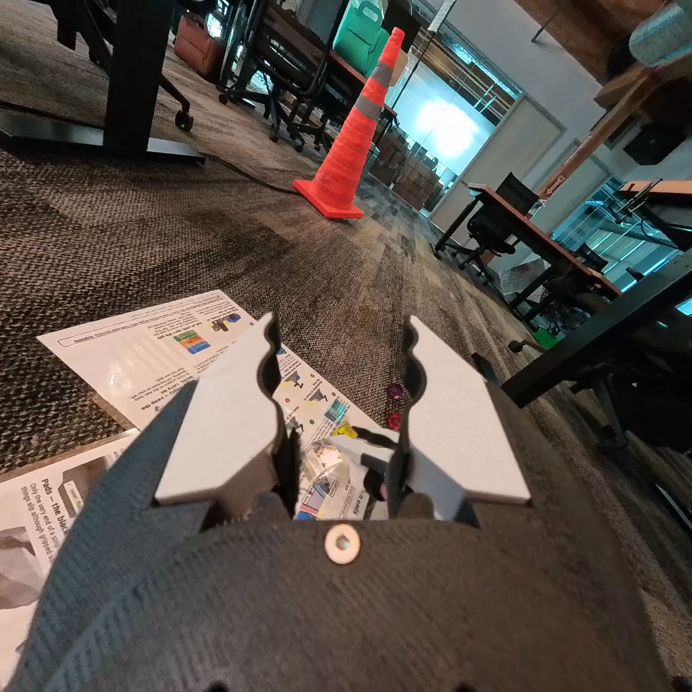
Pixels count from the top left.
distance from the surface at (354, 222) to the surface at (261, 612) is roughly 1.86 m
distance from the surface at (386, 401) to the surface at (498, 300) is roughly 2.89 m
distance from the surface at (291, 576) to the surface at (324, 205) is roughly 1.55 m
From the lens, the surface at (310, 10) is about 1.87 m away.
Depth-wise, of the surface at (386, 401) and the surface at (498, 300), the nearer is the surface at (386, 401).
